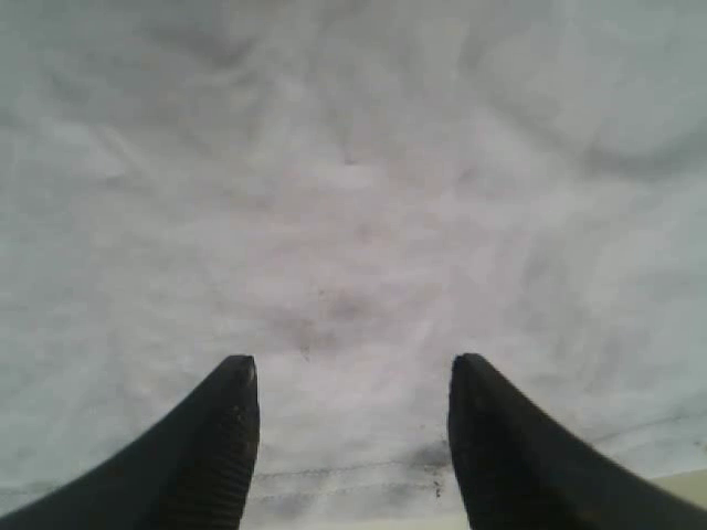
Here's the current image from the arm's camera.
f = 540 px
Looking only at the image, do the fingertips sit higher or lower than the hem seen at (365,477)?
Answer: higher
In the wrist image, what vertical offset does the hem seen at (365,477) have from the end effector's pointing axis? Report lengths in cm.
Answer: 6.1 down
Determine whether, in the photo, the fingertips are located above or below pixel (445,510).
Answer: above
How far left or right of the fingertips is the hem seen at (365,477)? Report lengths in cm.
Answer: 0.3 to the right
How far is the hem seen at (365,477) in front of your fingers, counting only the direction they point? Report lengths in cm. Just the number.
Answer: 4.2
